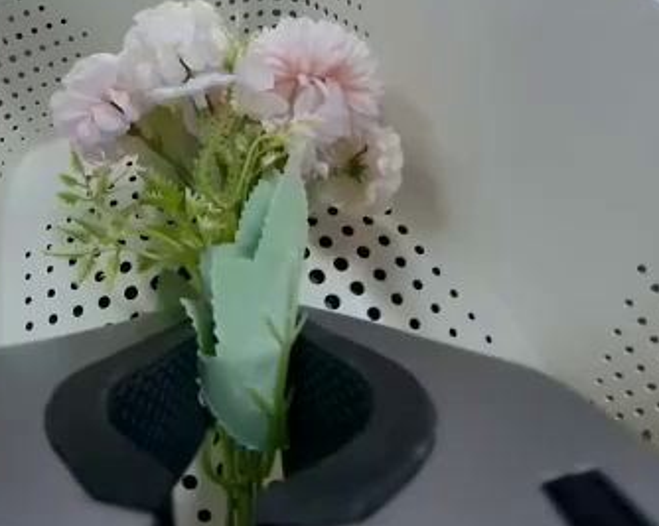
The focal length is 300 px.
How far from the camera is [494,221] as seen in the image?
0.434 feet

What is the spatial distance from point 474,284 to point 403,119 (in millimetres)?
90

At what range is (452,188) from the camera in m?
0.14

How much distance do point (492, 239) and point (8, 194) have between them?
0.27 meters

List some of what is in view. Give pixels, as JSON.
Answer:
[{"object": "flowers", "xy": [218, 89]}]

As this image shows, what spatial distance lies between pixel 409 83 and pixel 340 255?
0.09 meters

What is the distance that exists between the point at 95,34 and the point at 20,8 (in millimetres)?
49

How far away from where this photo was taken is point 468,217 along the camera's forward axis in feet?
0.47

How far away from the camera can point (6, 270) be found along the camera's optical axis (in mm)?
108

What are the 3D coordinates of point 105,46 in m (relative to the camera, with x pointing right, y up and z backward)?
(-0.134, 0.125, -0.113)

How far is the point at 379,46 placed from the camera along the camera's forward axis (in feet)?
0.42

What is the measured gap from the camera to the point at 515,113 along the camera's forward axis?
10.1 cm

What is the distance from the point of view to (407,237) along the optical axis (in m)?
0.17

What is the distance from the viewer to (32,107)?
4.40 inches

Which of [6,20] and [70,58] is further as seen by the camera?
[70,58]

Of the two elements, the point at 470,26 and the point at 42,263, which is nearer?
the point at 470,26

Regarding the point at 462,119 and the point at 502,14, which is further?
the point at 462,119

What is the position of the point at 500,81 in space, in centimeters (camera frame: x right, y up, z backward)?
(7.0, 6.3, -9.8)
